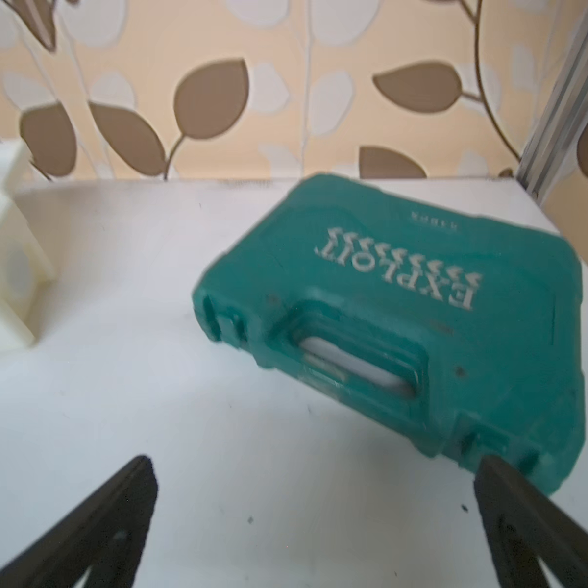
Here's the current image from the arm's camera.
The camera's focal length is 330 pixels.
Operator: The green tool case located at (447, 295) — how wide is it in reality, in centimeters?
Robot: ~23.6 cm
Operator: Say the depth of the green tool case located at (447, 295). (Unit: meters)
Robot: ~0.218 m
